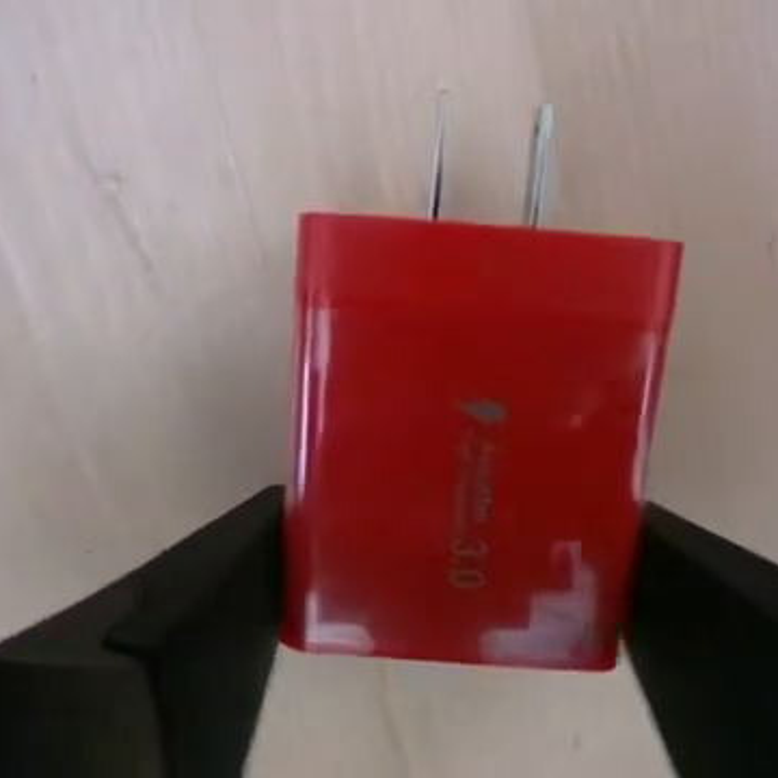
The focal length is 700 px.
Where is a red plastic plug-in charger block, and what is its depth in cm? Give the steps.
Location: (472, 435)
Opposite edges: (457, 661), (491, 226)
Size in pixels = sqrt((491 - 457)**2 + (661 - 226)**2) = 436 px
True size ~ 5.5 cm
Depth = focal length * true size / size in pixels = 700 * 5.5 / 436 = 8.8 cm
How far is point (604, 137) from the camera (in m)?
0.108
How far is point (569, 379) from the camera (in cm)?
8.4
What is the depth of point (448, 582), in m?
0.088
